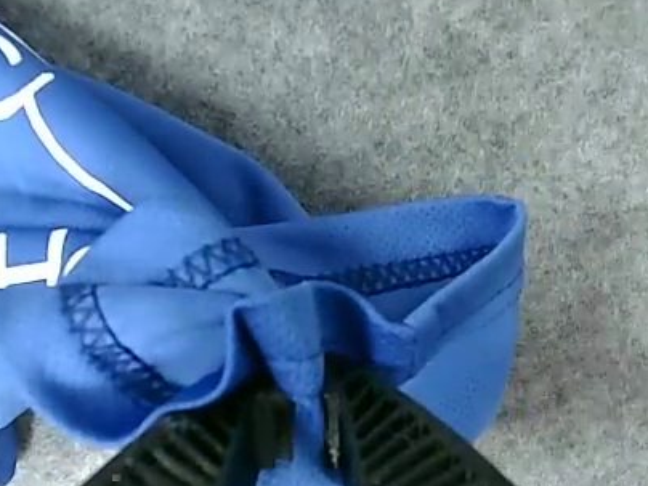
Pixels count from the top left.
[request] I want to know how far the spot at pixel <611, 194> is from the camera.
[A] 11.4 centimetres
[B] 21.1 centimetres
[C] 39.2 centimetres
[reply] B
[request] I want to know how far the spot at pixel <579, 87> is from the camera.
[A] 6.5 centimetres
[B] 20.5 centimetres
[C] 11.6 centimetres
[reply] B
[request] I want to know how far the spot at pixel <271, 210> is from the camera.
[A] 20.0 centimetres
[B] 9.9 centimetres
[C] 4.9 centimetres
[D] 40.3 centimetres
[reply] A
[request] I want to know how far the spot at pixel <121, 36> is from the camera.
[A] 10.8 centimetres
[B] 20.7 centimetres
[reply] B
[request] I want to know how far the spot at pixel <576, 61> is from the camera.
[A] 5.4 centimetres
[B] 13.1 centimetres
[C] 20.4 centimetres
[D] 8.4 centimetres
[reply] C
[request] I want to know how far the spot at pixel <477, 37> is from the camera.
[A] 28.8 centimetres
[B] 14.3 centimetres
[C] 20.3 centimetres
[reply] C
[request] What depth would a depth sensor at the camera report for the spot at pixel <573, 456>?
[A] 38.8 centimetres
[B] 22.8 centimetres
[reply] B
